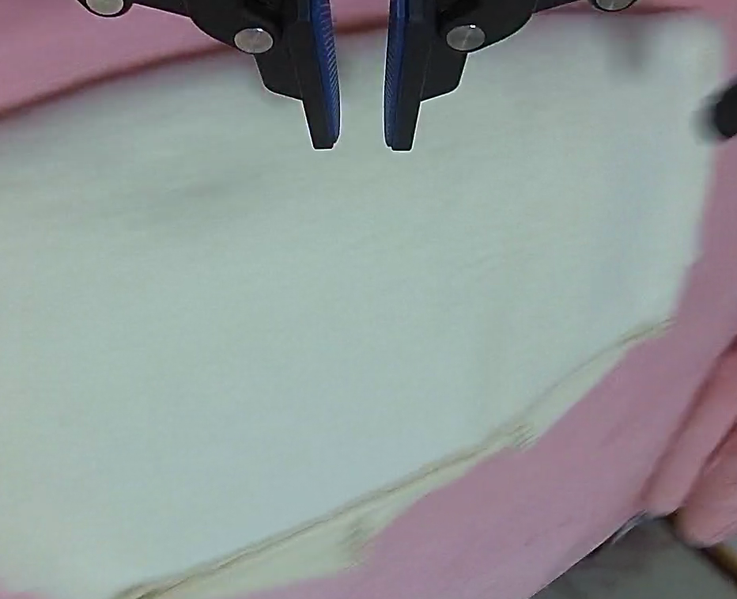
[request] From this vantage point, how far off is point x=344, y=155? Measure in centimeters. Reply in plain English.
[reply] Point x=344, y=155 sits 18.0 cm from the camera.
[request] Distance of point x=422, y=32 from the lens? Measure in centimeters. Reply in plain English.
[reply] From the viewpoint of this photo, point x=422, y=32 is 7.8 cm away.
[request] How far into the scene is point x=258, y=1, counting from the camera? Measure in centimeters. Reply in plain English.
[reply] The estimated depth of point x=258, y=1 from the camera is 6.9 cm.
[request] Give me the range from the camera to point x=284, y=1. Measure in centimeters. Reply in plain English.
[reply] Point x=284, y=1 appears at a camera distance of 7.0 cm.
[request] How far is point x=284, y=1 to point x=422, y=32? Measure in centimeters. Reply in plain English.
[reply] In the real scene, point x=284, y=1 and point x=422, y=32 are separated by 2.5 cm, point to point.
